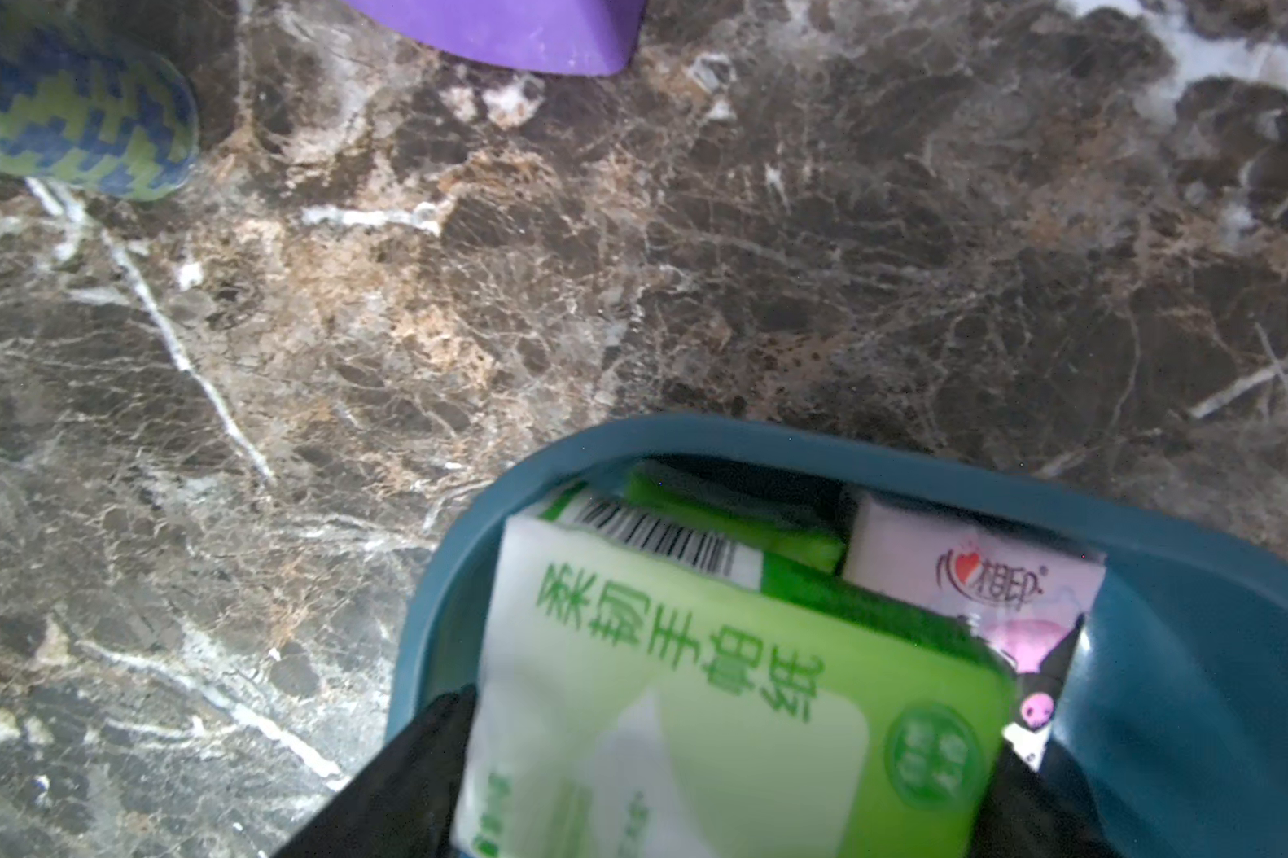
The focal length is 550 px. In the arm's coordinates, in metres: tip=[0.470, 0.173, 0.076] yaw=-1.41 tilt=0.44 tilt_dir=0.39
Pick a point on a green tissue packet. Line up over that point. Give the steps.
Green tissue packet: at (676, 662)
Where the gripper would land: (692, 714)
Gap right in the picture ≈ 0.002 m
Gap up in the picture ≈ 0.022 m
Picture right, in the arm's axes = (cos(yaw), sin(yaw)) = (cos(-1.41), sin(-1.41)) = (0.160, -0.987)
Picture up, in the arm's axes = (-sin(yaw), cos(yaw)) = (0.987, 0.160)
Move = gap right × picture right + gap up × picture up = 0.002 × (0.160, -0.987) + 0.022 × (0.987, 0.160) = (0.022, 0.002) m
Goal = tip + move = (0.470, 0.173) + (0.022, 0.002) = (0.492, 0.175) m
Distance to move = √(0.022² + 0.002²) = 0.022 m
Lined up already (within 0.02 m)? 0.022 ≥ 0.02, so no
